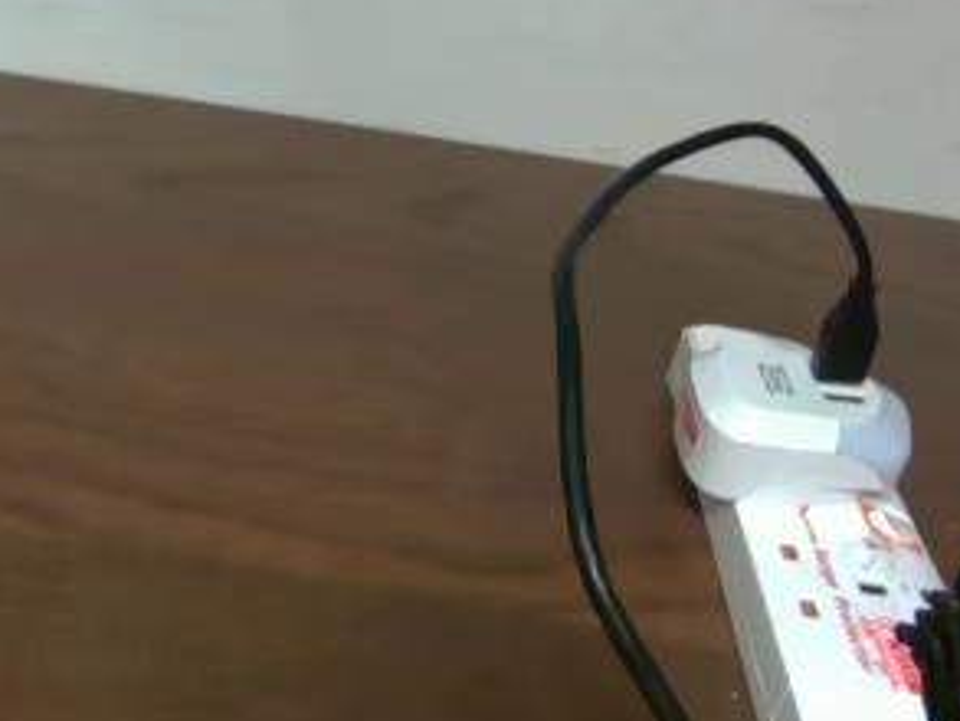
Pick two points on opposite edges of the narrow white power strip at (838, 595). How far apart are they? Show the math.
True size ≈ 6.4 cm
Opposite edges: (732, 617), (937, 575)
Size in pixels = sqrt((937 - 732)^2 + (617 - 575)^2) = 209 px
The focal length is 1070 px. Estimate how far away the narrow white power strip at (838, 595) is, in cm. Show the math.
Distance from the camera = focal length * true size / size in pixels = 1070 * 6.4 / 209 = 32.8 cm
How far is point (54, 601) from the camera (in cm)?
30.5
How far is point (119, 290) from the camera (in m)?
0.449
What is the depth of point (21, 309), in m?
0.428
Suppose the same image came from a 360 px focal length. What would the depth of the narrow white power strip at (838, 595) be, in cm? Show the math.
Distance from the camera = focal length * true size / size in pixels = 360 * 6.4 / 209 = 11.0 cm
